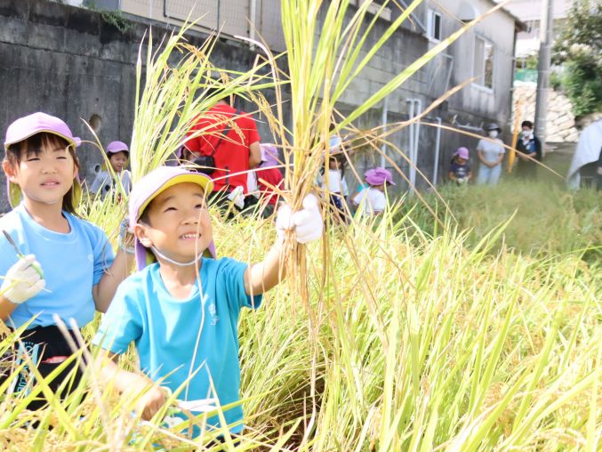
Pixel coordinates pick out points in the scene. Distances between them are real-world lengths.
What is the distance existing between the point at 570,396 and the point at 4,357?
1399 mm

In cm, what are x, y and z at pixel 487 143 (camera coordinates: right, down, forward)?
(274, -121, 1131)

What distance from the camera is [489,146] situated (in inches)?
447

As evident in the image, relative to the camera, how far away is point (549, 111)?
1099 inches

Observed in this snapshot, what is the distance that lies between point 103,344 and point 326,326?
91cm

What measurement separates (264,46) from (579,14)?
79.7 ft

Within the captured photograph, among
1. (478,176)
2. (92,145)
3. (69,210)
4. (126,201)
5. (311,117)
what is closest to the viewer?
(311,117)

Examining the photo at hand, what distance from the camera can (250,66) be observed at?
8.43 m

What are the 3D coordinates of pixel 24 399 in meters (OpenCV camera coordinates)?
(-0.45, 0.28, 1.19)

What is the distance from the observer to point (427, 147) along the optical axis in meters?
15.0

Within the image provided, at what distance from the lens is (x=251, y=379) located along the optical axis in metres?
2.39

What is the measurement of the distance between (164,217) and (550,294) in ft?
5.62

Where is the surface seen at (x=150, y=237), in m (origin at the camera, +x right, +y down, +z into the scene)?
(-0.37, 0.03, 1.84)

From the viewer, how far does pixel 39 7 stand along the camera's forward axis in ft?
18.7

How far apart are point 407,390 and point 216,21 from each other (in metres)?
7.79

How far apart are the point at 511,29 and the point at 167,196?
78.2 feet

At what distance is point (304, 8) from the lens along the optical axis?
1.48 metres

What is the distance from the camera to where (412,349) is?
5.02 ft

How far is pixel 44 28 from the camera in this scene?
577cm

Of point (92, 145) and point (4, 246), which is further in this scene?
point (92, 145)

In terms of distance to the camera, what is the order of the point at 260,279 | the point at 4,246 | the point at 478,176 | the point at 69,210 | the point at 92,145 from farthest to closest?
the point at 478,176 → the point at 92,145 → the point at 69,210 → the point at 4,246 → the point at 260,279

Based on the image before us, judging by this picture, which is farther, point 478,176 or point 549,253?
point 478,176

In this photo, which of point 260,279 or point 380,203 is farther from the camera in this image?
point 380,203
